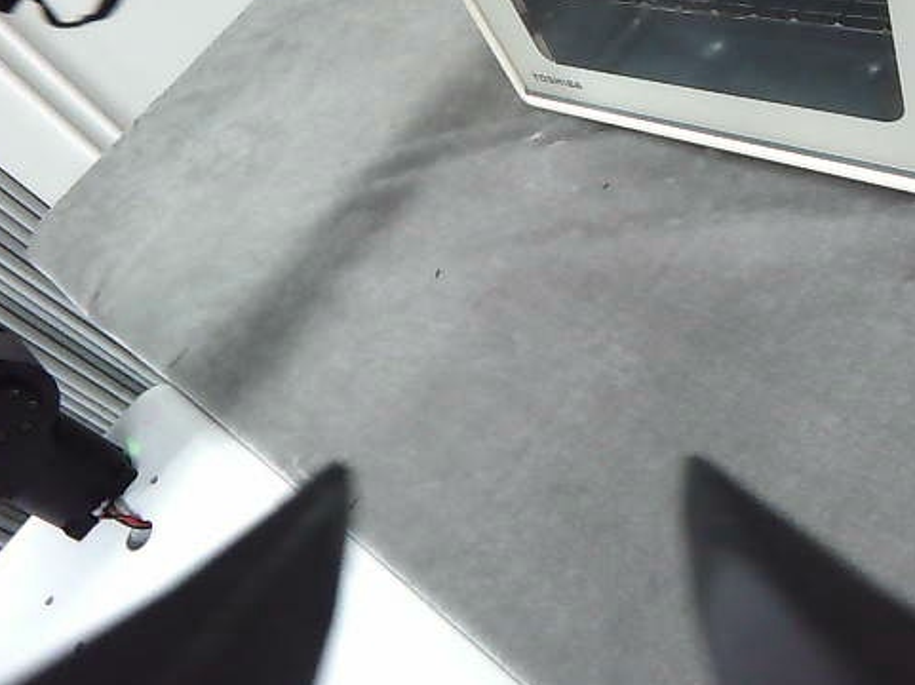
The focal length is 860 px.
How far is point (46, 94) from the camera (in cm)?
144.7
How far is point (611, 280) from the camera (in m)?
0.50
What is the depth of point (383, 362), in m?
0.54
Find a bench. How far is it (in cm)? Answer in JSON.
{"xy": [649, 343], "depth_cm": 46.0}
